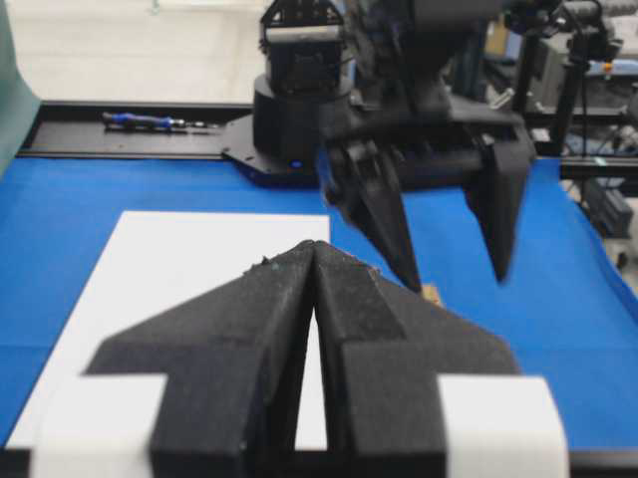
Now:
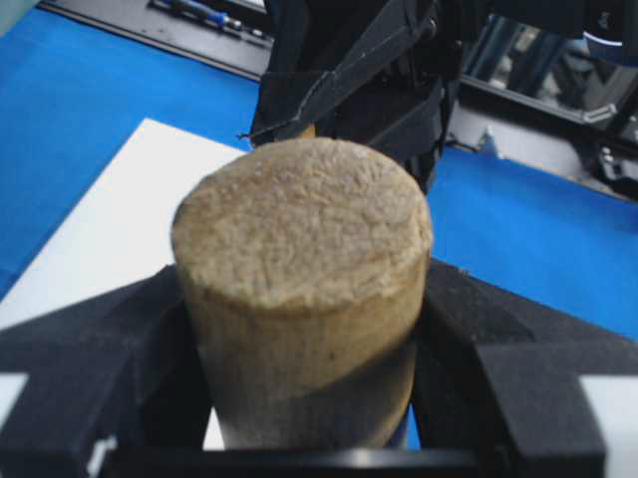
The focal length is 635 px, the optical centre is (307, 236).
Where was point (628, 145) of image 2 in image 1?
[532, 117]
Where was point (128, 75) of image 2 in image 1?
[101, 185]
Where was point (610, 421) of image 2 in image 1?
on the gripper
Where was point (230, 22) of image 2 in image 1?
[175, 123]
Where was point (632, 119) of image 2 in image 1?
[529, 94]
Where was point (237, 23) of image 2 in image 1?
[181, 122]
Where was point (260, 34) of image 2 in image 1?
[202, 124]
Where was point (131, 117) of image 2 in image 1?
[111, 214]
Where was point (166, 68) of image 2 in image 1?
[131, 171]
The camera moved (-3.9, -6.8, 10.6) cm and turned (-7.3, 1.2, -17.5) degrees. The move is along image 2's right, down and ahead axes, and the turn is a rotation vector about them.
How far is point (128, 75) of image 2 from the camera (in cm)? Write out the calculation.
Same point in image 1: (101, 185)
Lens distortion: small
With the camera's turn undone = (101, 185) rotated by (7.3, -1.2, 17.5) degrees = (119, 39)
Shift in y = 39 - 75 = -36 px
Pixels from centre = 39 - 236 = -197 px
Depth = (focal length * move down - pixels from centre * move ahead) / shift = (635 * (-6.8) - (-197) * 10.6) / (-36) = (-4318 - (-2088.2)) / (-36) = -2229.8 / (-36) = 61.9 cm
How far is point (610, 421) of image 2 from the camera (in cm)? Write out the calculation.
Same point in image 1: it moves with the camera, so can't triangulate
Estimated depth: about 7.4 cm
